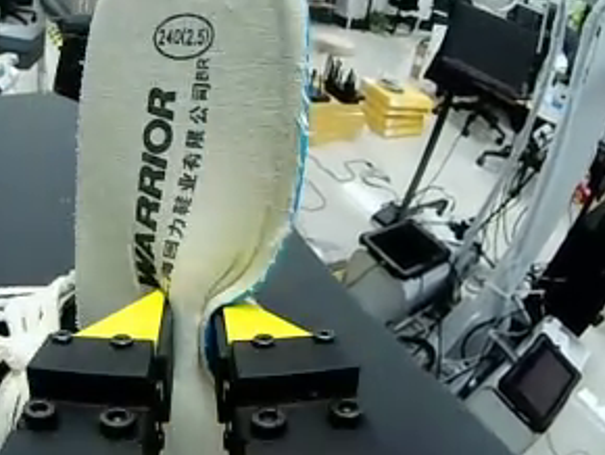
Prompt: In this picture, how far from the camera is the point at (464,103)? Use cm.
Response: 355.7 cm

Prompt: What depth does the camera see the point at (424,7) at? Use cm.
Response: 617.8 cm

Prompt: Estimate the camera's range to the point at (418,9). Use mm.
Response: 6144 mm

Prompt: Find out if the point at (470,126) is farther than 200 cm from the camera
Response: yep

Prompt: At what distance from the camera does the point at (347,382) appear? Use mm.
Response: 83 mm

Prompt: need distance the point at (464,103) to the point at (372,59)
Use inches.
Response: 47.8 in

